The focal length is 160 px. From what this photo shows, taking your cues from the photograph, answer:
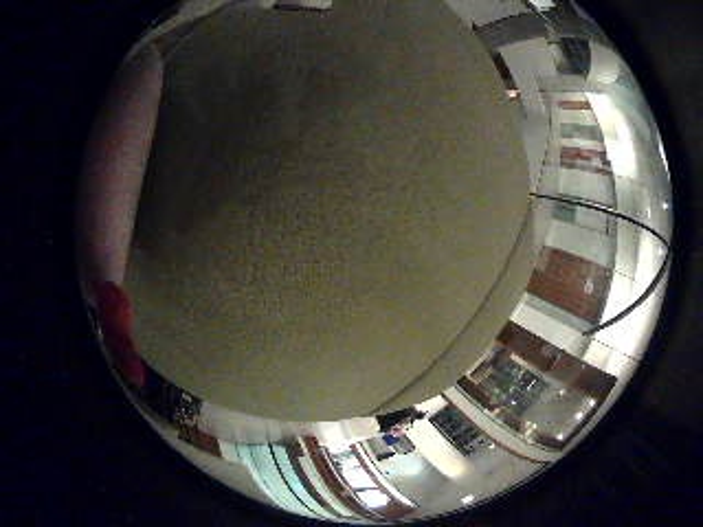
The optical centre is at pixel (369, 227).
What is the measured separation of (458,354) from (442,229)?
398 millimetres

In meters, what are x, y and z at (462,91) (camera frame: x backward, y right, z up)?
(-0.129, 0.095, 0.141)

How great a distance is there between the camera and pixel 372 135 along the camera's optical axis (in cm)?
10.3

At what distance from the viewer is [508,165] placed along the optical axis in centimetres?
20.3

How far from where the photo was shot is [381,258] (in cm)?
13.1

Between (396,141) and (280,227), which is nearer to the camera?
(280,227)

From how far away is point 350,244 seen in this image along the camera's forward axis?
0.116m

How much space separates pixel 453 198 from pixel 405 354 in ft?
0.718

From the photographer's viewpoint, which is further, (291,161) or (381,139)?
(381,139)

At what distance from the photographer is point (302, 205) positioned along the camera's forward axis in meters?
0.095

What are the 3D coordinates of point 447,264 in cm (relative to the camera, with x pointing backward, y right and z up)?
(-17.6, 8.5, -4.6)

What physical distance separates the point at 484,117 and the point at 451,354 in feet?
1.500

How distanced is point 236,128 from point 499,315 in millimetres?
697

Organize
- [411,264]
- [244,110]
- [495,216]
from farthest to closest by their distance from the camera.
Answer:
[495,216], [411,264], [244,110]

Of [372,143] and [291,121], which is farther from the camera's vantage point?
[372,143]

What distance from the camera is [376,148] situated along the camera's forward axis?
0.107 meters

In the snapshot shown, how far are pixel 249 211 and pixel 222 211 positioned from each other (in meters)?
0.016

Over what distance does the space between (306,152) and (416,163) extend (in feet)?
0.268

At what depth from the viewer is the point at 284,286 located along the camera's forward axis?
0.100 meters

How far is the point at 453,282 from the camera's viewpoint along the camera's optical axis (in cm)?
19.4

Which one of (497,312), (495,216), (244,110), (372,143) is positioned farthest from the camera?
(497,312)

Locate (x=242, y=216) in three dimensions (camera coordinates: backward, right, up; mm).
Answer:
(-79, -74, 5)

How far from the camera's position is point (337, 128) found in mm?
92
